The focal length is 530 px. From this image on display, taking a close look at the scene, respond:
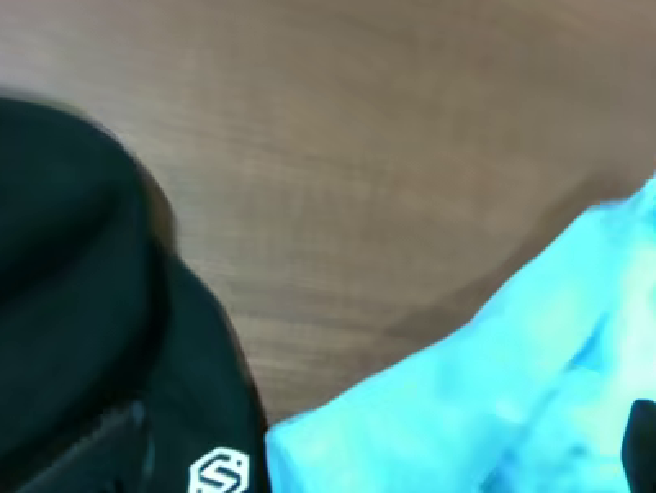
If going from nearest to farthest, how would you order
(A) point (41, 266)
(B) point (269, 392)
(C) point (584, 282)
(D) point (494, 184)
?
1. (A) point (41, 266)
2. (B) point (269, 392)
3. (C) point (584, 282)
4. (D) point (494, 184)

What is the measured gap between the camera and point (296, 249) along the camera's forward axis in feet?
0.71

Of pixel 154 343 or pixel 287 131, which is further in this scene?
pixel 287 131

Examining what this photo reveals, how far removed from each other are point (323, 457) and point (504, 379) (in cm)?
7.5

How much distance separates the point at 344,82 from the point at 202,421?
155 millimetres

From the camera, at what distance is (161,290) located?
0.626 ft

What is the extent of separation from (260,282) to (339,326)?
0.115ft

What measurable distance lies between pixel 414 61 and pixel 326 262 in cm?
11.2

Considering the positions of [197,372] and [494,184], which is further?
[494,184]

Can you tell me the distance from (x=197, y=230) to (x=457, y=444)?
0.417 feet

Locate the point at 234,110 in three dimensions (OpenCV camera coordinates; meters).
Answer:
(-0.039, -0.058, 0.231)

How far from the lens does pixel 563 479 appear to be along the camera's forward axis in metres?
0.20

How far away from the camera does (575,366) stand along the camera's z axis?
215 millimetres

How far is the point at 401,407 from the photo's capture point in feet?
0.62

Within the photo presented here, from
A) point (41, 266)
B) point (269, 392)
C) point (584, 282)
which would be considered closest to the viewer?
point (41, 266)

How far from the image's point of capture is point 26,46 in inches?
8.83

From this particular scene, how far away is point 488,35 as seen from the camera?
10.55 inches

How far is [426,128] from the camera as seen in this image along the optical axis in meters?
0.24

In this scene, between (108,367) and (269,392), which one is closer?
(108,367)

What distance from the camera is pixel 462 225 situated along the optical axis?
0.23m

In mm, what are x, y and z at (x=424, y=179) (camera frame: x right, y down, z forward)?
(44, -30, 236)

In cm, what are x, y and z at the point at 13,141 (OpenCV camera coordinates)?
(-10.1, -3.4, 18.4)

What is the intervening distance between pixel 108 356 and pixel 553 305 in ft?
0.55
